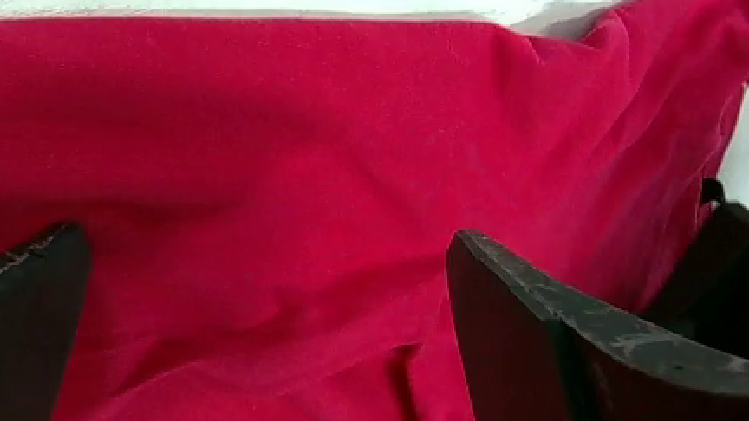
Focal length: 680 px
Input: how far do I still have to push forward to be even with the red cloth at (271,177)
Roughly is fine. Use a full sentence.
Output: Along the tool axis, the red cloth at (271,177) sits beyond the tool tip by 3 cm.
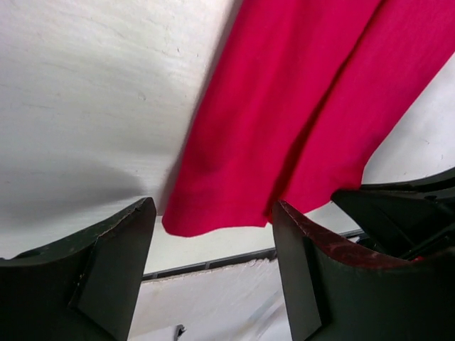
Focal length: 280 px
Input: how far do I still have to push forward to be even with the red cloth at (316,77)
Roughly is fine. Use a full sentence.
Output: Along the tool axis, the red cloth at (316,77) sits beyond the tool tip by 7 cm.
